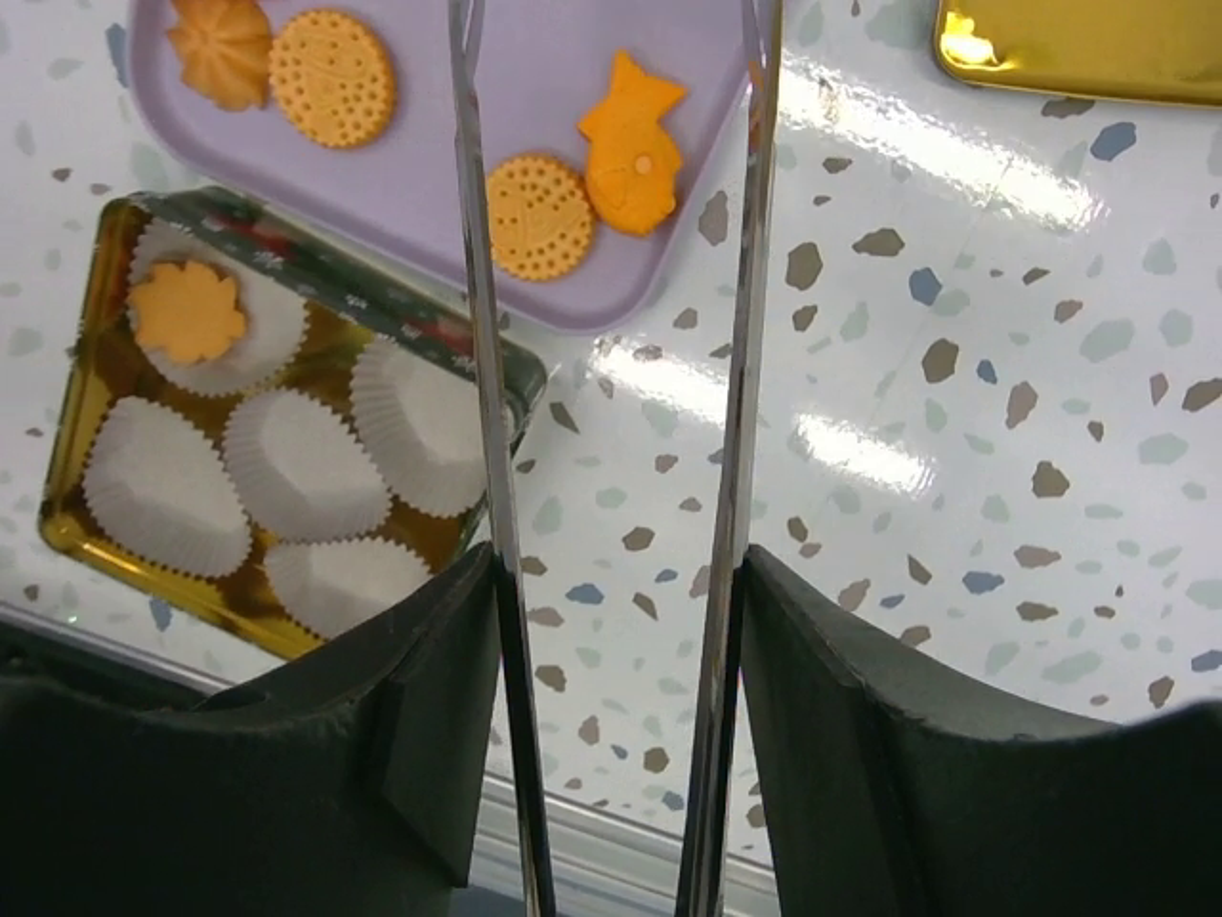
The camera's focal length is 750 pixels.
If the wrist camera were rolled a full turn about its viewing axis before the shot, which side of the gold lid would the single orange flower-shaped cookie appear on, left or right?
left

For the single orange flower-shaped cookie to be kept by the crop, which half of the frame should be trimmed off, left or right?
right

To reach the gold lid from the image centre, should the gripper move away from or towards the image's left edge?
away from

